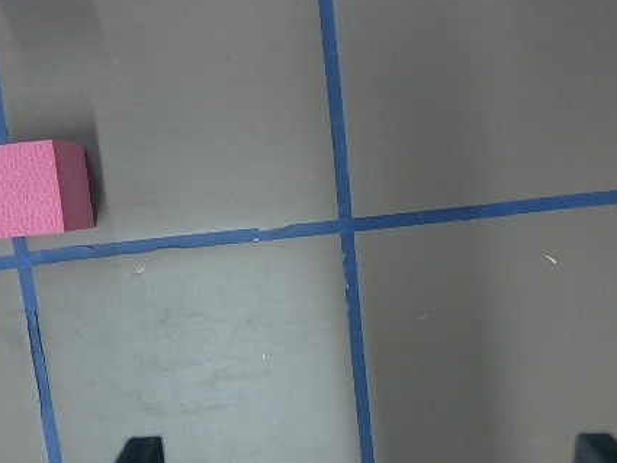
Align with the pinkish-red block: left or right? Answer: left
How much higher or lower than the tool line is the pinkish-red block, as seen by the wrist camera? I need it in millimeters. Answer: up by 41 millimetres
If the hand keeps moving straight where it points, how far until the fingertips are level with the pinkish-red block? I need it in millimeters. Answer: around 283 millimetres
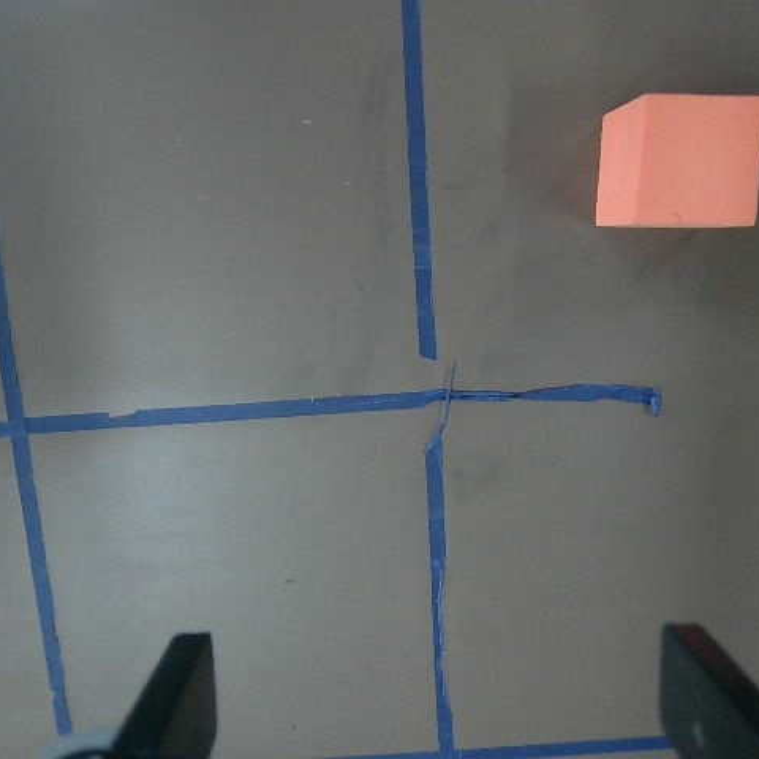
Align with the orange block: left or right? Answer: right
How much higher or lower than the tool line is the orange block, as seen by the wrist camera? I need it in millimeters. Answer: up by 141 millimetres
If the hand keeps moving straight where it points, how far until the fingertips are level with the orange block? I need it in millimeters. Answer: around 205 millimetres
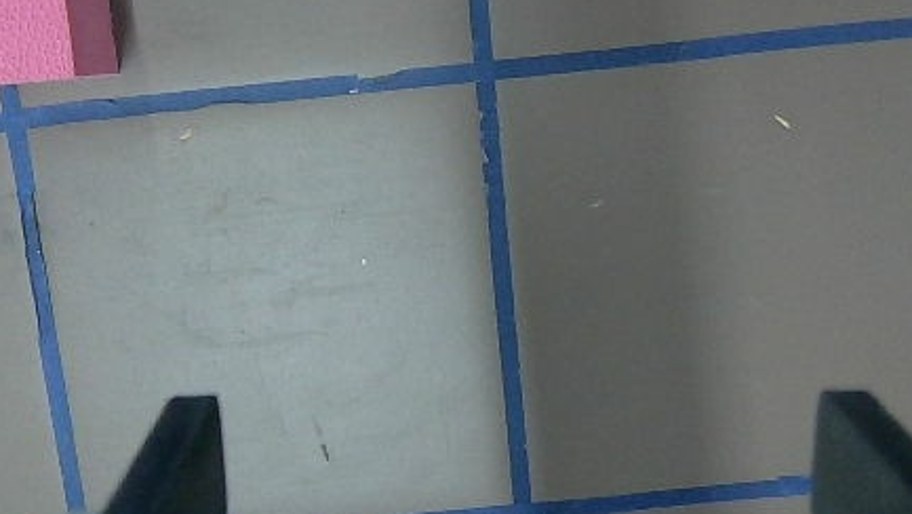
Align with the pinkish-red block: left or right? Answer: left
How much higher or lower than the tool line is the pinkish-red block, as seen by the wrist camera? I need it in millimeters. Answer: up by 48 millimetres
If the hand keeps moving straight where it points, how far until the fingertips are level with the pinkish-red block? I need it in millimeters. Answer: around 284 millimetres
